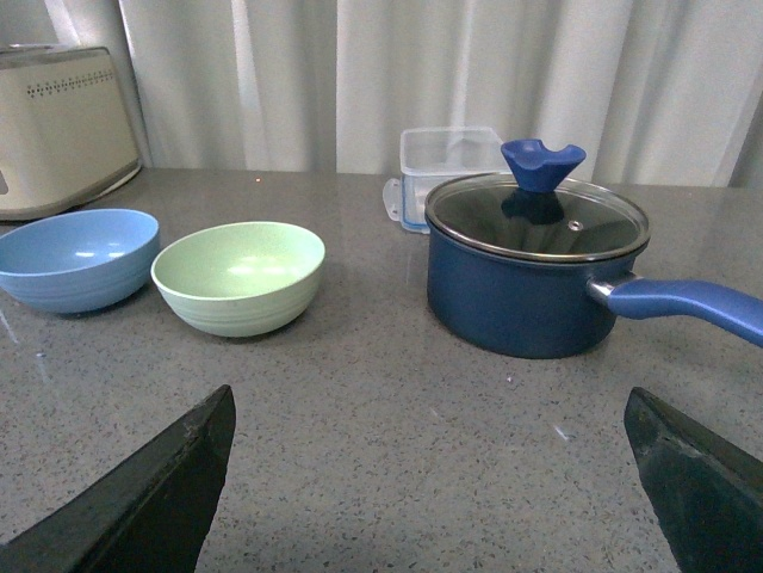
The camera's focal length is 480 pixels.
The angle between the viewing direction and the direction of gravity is 60°.
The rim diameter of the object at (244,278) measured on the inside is 12.4cm.
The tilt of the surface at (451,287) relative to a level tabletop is 86°.
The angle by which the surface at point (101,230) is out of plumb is 26°.
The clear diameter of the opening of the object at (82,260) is 13.7cm.
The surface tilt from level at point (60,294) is 73°.
